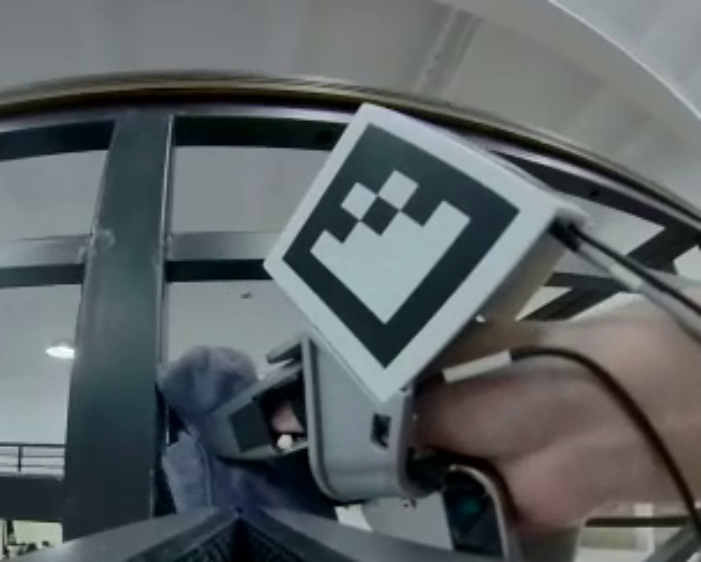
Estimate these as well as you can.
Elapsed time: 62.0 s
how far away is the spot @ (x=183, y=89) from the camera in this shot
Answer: 34 cm
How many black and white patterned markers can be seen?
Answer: There is one black and white patterned marker.
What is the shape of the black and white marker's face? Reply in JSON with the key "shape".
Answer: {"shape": "square"}
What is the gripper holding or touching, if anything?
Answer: It appears to be touching a bluish-grey piece of cloth.
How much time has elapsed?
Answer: 62.0 seconds
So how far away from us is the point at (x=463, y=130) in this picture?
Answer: 51 cm
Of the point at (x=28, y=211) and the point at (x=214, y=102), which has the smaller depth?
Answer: the point at (x=214, y=102)
